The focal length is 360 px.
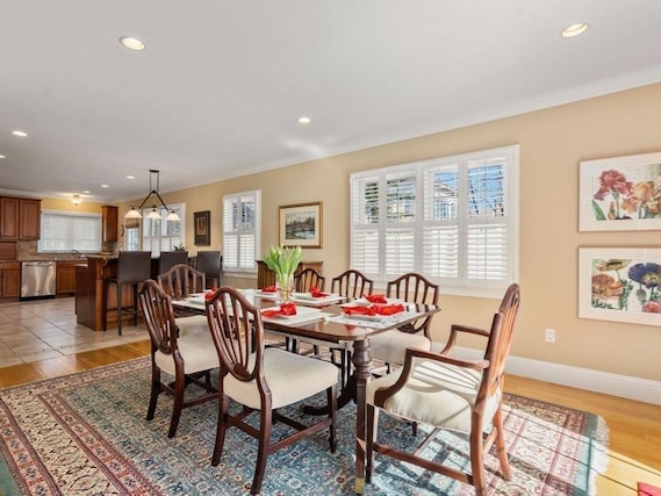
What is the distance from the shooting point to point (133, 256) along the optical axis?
5.10m

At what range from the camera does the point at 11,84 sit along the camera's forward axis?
2.91 m

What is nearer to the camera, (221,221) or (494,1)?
(494,1)

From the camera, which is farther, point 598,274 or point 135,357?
point 135,357

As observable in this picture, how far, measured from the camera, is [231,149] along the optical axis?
16.1 ft

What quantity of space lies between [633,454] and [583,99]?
2644 mm

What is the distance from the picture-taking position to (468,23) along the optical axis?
214 cm

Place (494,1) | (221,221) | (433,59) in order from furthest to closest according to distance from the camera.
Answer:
(221,221), (433,59), (494,1)

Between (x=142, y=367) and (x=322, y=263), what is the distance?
2417 mm

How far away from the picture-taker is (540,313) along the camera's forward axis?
3274 mm

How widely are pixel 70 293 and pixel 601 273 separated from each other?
404 inches

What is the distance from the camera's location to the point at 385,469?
190cm

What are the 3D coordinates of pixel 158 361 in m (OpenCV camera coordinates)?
(-1.16, 0.77, 2.43)

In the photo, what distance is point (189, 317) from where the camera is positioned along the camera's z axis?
3212 mm

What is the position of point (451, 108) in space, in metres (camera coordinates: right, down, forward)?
(1.15, -1.33, 3.45)

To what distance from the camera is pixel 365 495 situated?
1712 millimetres

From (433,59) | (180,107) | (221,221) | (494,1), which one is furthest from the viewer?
(221,221)

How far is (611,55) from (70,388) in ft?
15.9

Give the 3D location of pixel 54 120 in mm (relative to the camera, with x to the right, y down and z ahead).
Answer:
(-2879, -1330, 3739)

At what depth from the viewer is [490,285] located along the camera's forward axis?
3512 mm

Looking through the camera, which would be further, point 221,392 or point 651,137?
point 651,137

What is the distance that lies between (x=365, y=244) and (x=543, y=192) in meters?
1.98

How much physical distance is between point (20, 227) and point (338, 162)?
26.0ft
